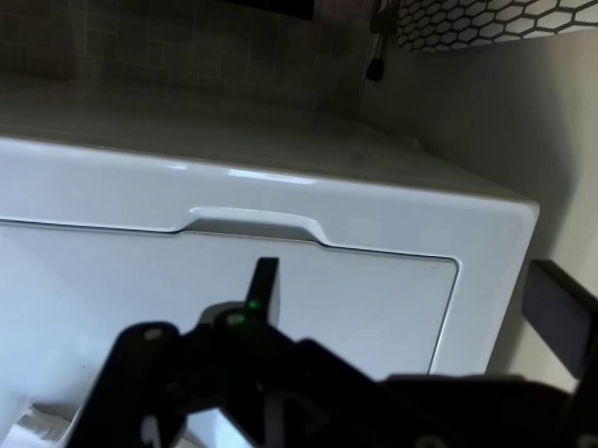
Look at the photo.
> How far is pixel 593,103 from me, looking through this camera, in m? Number only.
0.512
> Which is farther out, pixel 210,185 or pixel 521,246?
pixel 521,246
> What distance separates pixel 210,185 from pixel 593,103, in m? Number only.
0.440
> how far is pixel 205,266 from pixel 56,30 in real life
Answer in m. Number only.
0.910
> Give me the direct distance from pixel 521,246 to pixel 37,299. Answer in m. Number only.
0.550
> Pixel 301,278 closer than 0.3 m to the lens? Return a boolean.
false
> is pixel 37,299 nearer to camera compared to pixel 56,30
Return a boolean.
true
